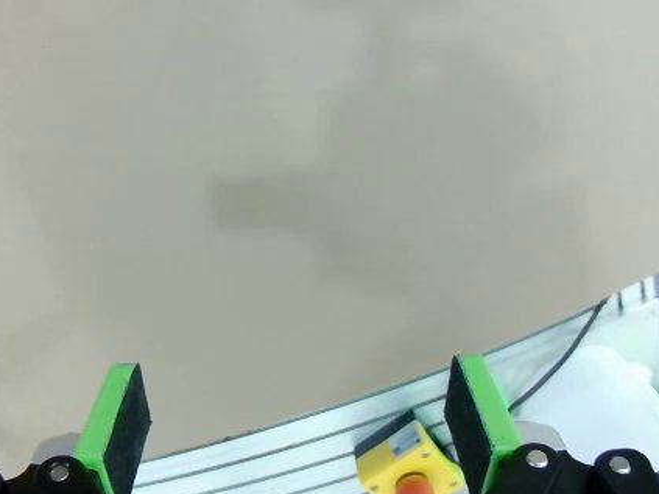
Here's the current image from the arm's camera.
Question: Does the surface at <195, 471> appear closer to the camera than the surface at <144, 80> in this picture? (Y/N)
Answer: N.

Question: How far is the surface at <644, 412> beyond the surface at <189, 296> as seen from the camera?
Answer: About 104 mm.

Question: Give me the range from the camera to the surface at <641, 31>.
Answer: About 304 mm.

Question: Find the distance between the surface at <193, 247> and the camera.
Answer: About 321 mm.

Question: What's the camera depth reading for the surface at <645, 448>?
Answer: About 389 mm.

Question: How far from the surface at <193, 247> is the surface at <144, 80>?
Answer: About 100 mm.

